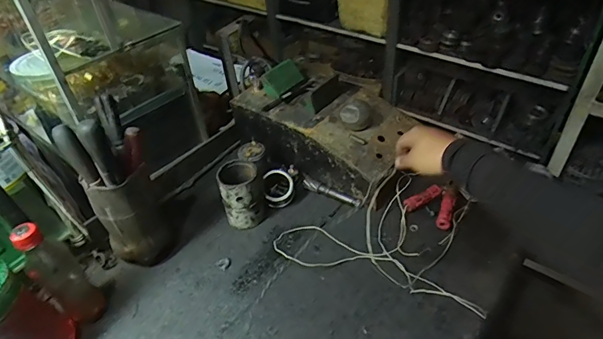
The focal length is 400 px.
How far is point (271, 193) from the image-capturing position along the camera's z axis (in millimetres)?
774

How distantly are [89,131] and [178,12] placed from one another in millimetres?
2039

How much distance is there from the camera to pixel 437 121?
1.600 m

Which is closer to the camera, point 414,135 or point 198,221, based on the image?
point 414,135

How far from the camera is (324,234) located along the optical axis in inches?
27.15

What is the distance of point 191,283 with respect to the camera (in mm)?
644

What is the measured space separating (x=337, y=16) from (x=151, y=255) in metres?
1.394

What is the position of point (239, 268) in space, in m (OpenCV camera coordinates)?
(-0.101, 0.161, 0.653)

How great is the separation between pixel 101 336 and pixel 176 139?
407mm

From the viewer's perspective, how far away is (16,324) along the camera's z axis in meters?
0.488

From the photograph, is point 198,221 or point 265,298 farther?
point 198,221

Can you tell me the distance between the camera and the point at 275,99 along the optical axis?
79.2 cm

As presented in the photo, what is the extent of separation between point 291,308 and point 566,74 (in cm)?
114.2

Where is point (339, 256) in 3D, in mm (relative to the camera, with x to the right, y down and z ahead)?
(62, 143, 662)

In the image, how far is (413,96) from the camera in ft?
5.635

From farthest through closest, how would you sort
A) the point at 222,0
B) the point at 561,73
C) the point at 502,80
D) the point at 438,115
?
the point at 222,0
the point at 438,115
the point at 502,80
the point at 561,73

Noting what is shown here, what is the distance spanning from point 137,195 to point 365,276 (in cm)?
36.9

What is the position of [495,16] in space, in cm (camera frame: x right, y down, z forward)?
(65.4, -51.5, 135.4)

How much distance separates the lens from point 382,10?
5.004 feet

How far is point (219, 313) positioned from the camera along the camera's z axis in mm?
602

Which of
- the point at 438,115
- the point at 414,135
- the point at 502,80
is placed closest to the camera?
the point at 414,135

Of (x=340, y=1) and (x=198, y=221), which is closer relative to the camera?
(x=198, y=221)

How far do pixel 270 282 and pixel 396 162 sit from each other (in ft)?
0.887
